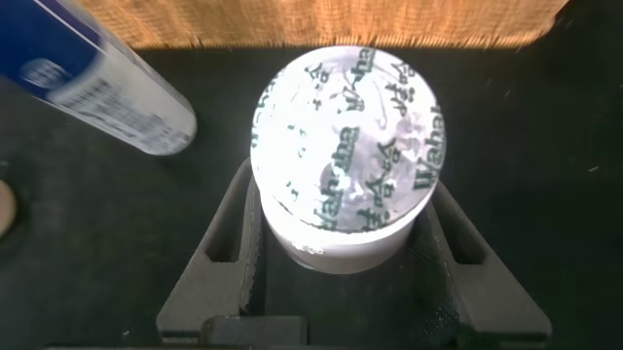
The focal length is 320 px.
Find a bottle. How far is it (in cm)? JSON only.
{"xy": [68, 61], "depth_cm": 13.5}
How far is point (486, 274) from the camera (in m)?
0.075
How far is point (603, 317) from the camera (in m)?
0.187
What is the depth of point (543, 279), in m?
0.195
